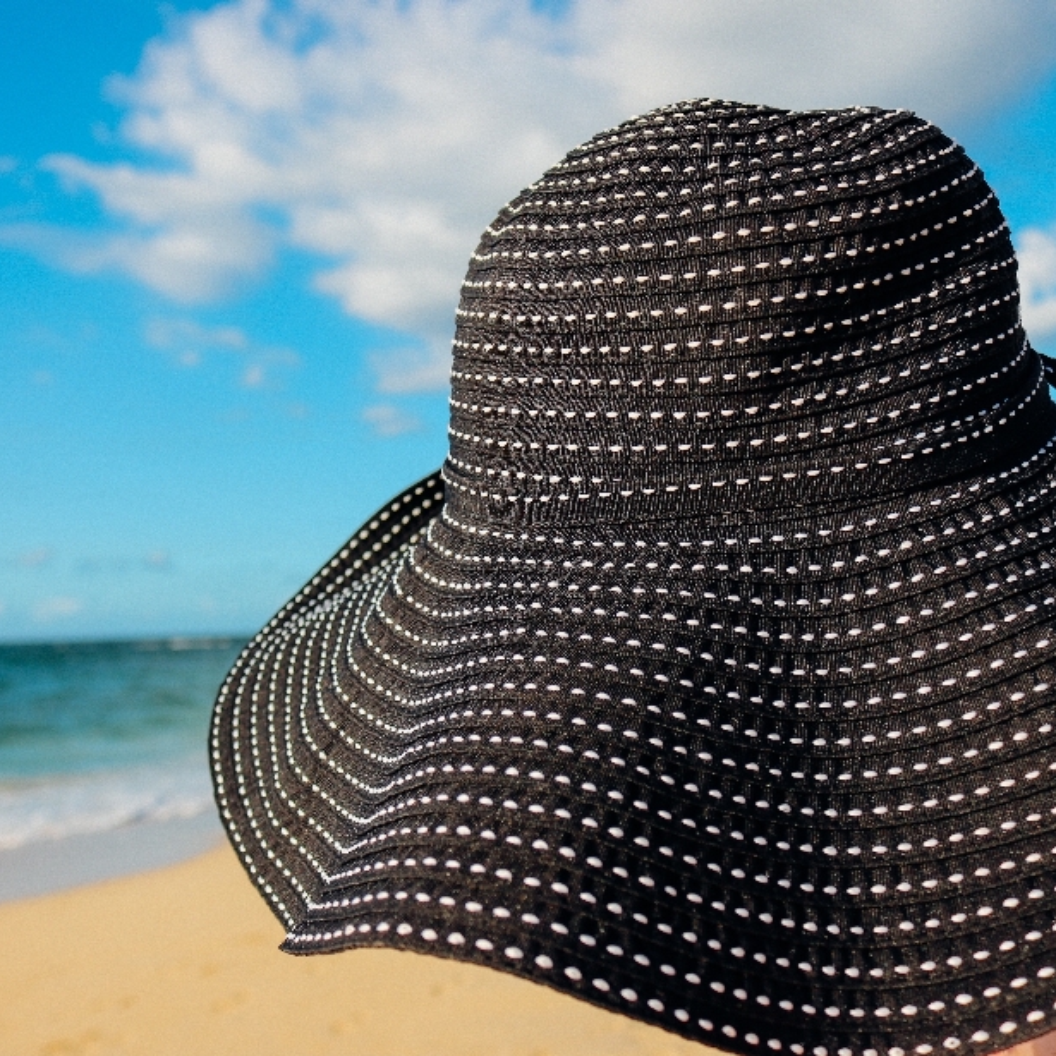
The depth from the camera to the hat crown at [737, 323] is 43.6 centimeters.
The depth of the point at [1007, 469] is 46.3 centimeters.
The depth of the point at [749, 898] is 39.0 centimeters.
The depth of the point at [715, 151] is 46.7 centimeters.
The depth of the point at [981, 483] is 45.4 centimeters.
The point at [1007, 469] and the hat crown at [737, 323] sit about 10.5 centimeters from each other.
